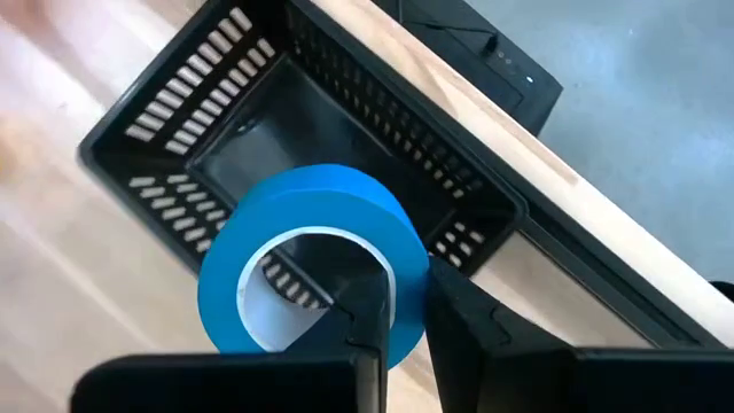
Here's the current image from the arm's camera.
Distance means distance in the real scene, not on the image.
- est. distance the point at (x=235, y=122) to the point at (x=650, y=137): 45.0 inches
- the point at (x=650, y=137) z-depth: 38.8 inches
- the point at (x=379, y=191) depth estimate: 4.2 inches
